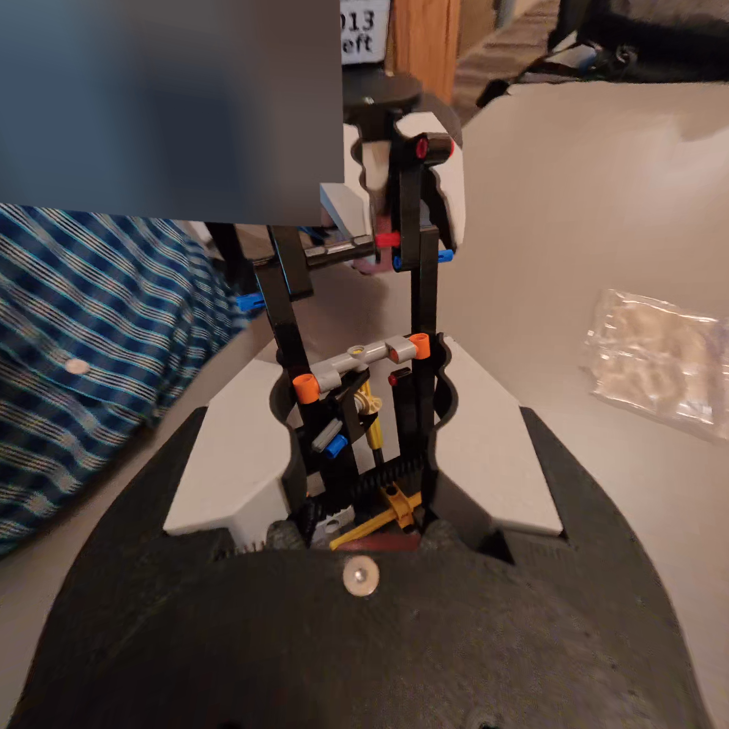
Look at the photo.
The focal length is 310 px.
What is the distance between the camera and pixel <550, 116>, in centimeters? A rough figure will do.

It's roughly 46 cm from the lens.

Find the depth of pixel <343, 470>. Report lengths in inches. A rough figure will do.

Its depth is about 5 in.

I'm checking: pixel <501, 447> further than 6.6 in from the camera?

No

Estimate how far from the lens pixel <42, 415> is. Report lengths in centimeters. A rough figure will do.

Maybe 19 cm.

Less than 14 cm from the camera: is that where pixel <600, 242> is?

No

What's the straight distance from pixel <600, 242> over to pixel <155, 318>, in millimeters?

It comes to 423 mm.

